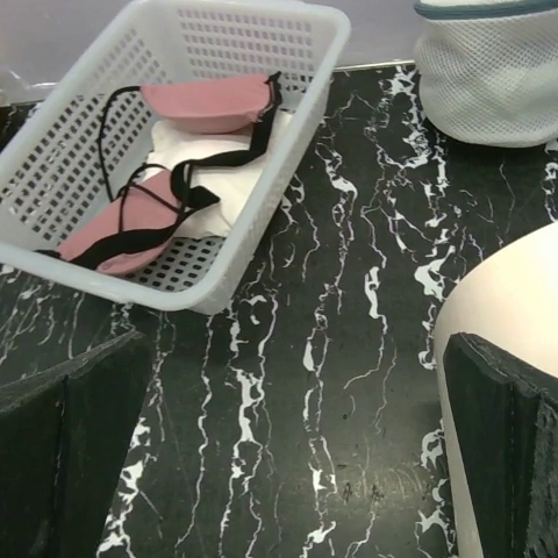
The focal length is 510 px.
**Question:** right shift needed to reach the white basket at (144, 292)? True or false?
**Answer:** False.

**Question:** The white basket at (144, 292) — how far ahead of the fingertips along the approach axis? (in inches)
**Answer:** 5.9 in.

